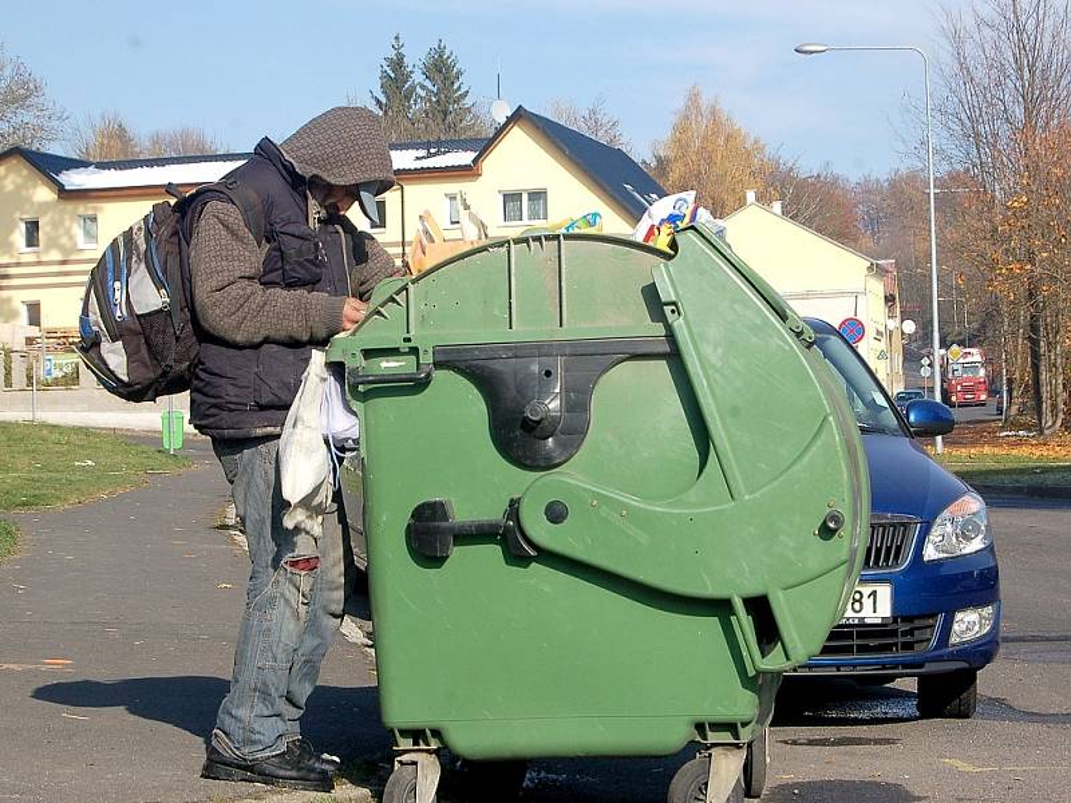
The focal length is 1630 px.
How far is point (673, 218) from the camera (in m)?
5.738
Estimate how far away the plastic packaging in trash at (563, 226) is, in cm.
518.0
